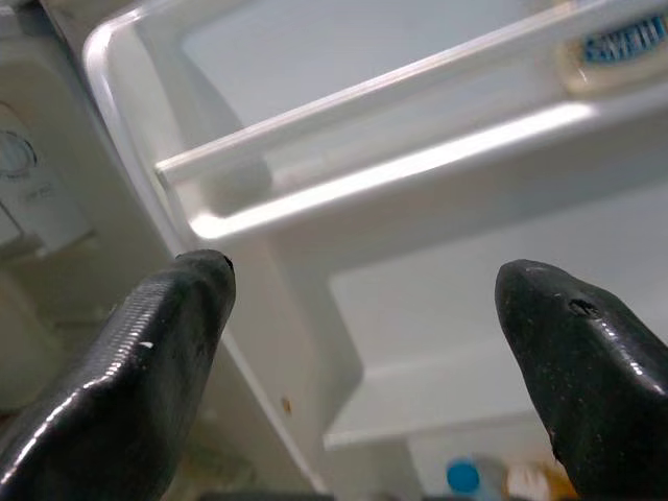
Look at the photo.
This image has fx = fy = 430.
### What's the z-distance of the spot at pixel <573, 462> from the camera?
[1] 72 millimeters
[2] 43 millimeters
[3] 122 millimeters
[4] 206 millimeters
[1]

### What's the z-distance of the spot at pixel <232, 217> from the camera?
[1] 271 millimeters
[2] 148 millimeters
[1]

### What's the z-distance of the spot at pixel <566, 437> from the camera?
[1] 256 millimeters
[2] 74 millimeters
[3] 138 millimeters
[2]

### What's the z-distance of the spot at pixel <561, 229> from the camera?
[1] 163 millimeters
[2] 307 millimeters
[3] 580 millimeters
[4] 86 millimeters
[2]

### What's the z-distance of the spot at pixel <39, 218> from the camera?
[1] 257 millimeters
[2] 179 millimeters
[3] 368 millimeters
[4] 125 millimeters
[3]

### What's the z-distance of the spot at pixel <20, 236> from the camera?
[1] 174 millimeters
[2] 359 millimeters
[2]

